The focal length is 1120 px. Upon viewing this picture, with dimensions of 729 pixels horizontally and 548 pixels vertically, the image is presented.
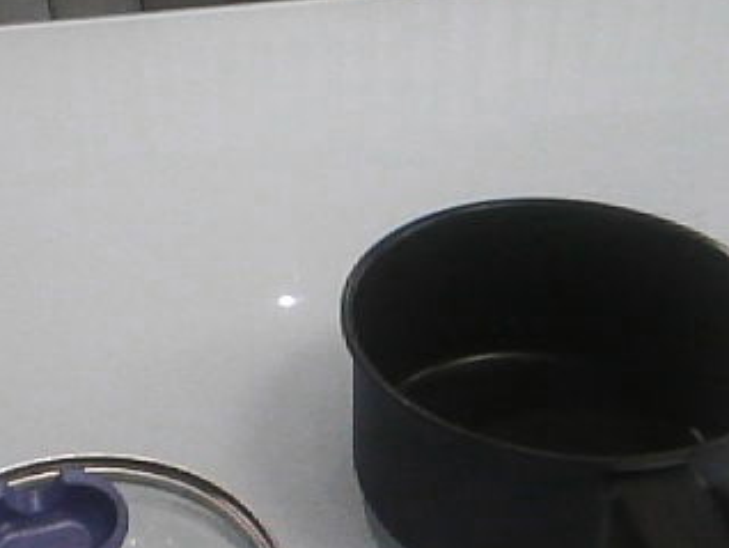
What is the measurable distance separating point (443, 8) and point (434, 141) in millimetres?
228

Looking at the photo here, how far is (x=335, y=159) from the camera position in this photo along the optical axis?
71.3cm

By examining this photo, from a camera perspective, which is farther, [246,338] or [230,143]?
[230,143]

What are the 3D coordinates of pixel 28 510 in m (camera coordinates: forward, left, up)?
(0.396, 0.120, -0.084)

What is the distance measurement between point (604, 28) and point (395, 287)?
47.8cm

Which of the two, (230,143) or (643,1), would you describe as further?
(643,1)

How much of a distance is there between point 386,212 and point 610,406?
0.203 meters

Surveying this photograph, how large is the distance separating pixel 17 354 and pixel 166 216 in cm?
14.1

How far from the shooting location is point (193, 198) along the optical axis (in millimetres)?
672

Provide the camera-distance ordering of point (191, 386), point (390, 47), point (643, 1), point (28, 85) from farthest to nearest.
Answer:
point (643, 1)
point (390, 47)
point (28, 85)
point (191, 386)

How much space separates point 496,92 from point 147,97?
0.802ft

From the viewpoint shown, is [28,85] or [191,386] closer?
[191,386]

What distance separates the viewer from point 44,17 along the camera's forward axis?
131.4 centimetres

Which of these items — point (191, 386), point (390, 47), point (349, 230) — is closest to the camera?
point (191, 386)

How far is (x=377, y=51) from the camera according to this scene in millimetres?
853

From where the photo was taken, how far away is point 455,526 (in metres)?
0.407

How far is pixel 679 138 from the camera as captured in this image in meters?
0.739

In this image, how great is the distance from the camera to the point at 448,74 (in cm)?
81.9

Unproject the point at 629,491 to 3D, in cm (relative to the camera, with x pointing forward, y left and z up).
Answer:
(10.6, -2.4, -2.0)

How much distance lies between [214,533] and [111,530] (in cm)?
7.6

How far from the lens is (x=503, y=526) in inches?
15.48

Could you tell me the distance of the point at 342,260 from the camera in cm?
61.8

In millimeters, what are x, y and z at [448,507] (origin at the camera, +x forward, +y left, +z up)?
(403, -30, -83)
